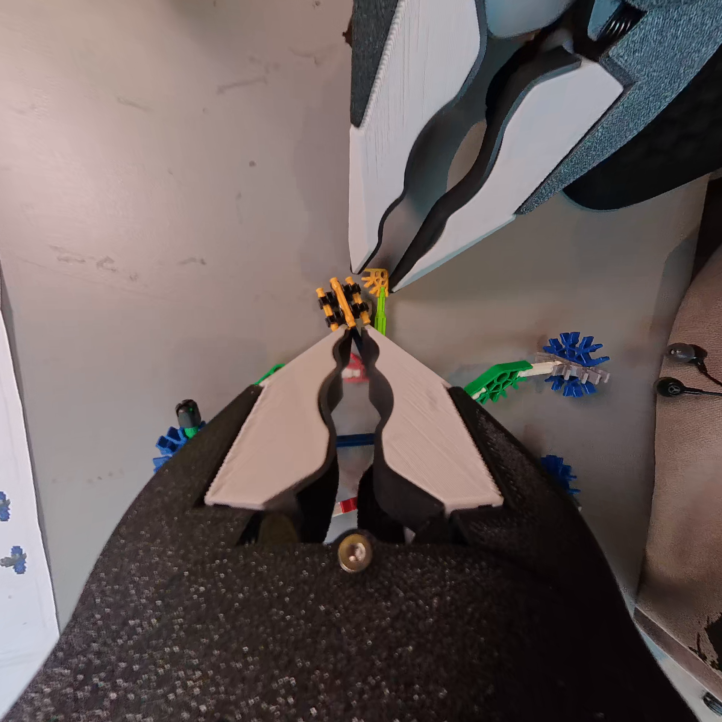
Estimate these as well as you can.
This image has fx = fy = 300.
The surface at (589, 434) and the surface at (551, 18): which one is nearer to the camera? the surface at (551, 18)
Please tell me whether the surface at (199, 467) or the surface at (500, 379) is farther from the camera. the surface at (500, 379)
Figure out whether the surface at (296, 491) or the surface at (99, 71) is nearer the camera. the surface at (296, 491)
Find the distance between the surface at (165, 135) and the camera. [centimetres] roughly 14.1 cm
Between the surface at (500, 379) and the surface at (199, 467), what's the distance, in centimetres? roughly 14.9 cm
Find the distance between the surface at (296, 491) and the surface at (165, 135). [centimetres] roughly 17.1 cm
